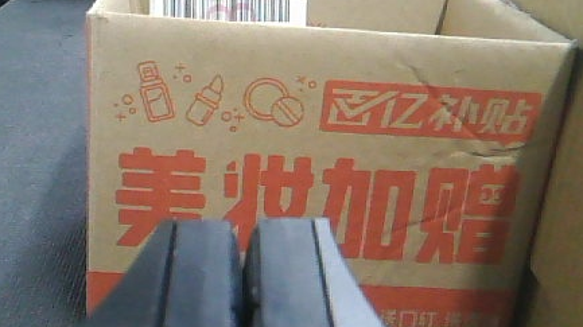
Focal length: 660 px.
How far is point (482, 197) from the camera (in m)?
0.287
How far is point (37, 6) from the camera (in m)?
0.861
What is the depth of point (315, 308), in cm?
8.0
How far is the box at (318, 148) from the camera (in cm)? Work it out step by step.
Real size ≈ 19.4 cm
Edges: (90, 122), (545, 174)
Apparent size = √((545 - 90)² + (174 - 122)²) = 458 px
Distance = focal length · real size / apparent size = 660 · 19.4 / 458 = 28.0 cm
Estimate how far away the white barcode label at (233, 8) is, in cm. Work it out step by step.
Real size ≈ 9.4 cm
Edges: (149, 7), (306, 10)
Apparent size = √((306 - 149)² + (10 - 7)²) = 157 px
Distance = focal length · real size / apparent size = 660 · 9.4 / 157 = 39.5 cm
